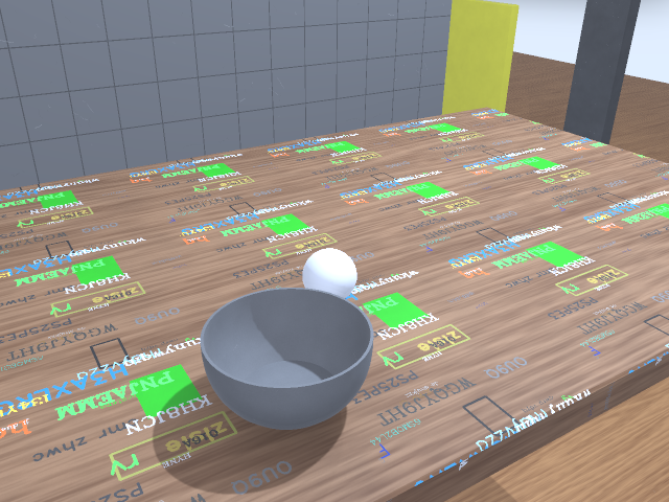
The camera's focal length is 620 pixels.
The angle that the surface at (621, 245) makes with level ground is 0 degrees.
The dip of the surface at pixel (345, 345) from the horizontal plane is 64 degrees.
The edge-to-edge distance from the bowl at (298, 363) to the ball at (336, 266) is 0.053m.
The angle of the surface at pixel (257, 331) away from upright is 22 degrees.
